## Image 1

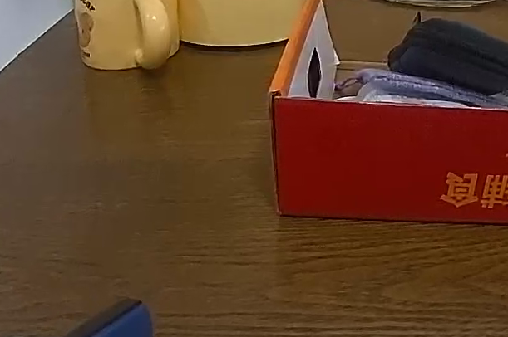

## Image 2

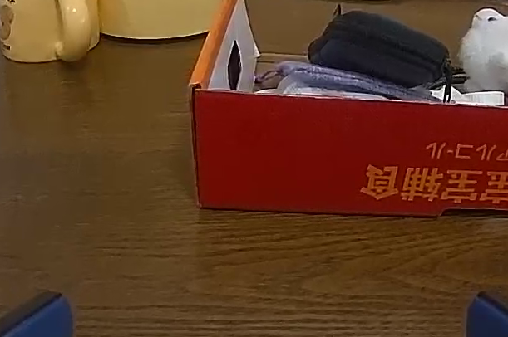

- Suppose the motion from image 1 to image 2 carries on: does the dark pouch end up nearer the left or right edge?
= left
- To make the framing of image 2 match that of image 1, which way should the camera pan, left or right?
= left
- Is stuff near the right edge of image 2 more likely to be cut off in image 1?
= yes
